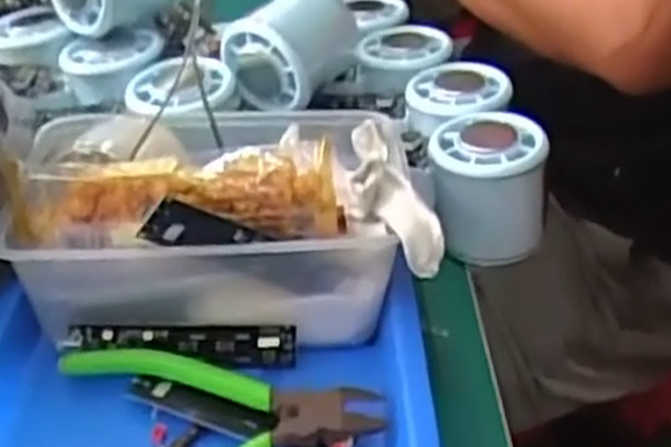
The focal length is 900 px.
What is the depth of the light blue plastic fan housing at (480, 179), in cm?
44.4
